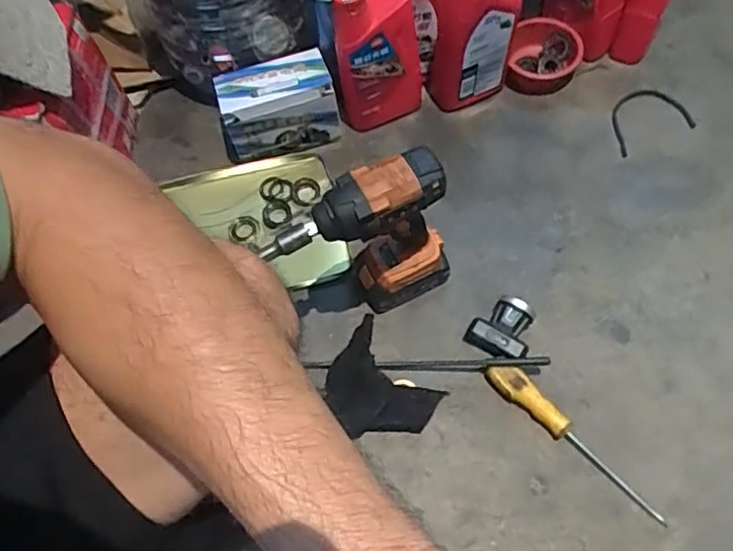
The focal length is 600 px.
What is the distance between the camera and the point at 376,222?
0.60 m

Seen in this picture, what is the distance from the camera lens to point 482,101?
3.043 ft

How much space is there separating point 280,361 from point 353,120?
71.4 cm

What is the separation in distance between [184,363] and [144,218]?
0.06 m

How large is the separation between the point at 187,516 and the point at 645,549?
1.726 feet

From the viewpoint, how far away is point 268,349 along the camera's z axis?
0.25m

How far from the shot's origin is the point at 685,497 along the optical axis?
67.9 cm

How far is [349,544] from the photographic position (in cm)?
22.6

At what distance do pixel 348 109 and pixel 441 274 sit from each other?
11.77 inches

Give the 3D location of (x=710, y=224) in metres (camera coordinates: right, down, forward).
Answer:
(0.472, -0.070, 0.823)

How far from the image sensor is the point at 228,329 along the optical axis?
246 mm

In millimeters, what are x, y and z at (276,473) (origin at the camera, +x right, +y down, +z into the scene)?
(-34, 76, 231)

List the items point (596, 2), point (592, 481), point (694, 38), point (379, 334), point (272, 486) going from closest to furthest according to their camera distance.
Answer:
point (272, 486), point (592, 481), point (379, 334), point (596, 2), point (694, 38)

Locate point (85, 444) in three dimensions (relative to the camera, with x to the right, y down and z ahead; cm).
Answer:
(-15.3, 9.2, 32.6)

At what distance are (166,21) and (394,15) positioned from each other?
0.36 metres

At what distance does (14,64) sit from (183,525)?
558 mm

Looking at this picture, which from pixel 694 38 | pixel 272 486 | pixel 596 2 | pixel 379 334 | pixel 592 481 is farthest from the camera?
pixel 694 38

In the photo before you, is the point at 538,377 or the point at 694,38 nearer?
the point at 538,377

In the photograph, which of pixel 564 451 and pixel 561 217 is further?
pixel 561 217

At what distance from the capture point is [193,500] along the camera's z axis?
0.37 meters

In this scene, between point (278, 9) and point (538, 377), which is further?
point (278, 9)

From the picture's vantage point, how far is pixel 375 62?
82.3cm

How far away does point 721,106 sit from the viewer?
921 millimetres
